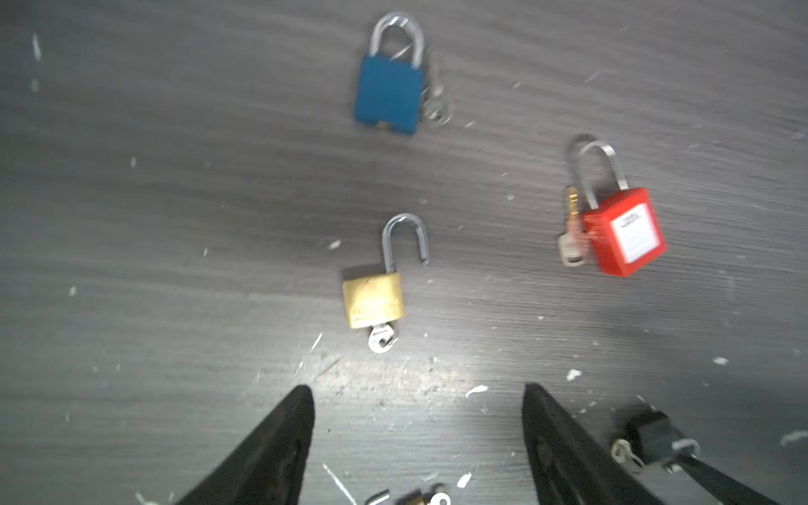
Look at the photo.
**Would it be false to say the brass padlock at (374, 300) is to the right of the red padlock at (621, 223) from the camera's view?**
Yes.

**To make the red padlock at (621, 223) bump the brass padlock at (374, 300) by a sideways shove, should the shove go leftward or rightward, as the camera sees it?**
Leftward.

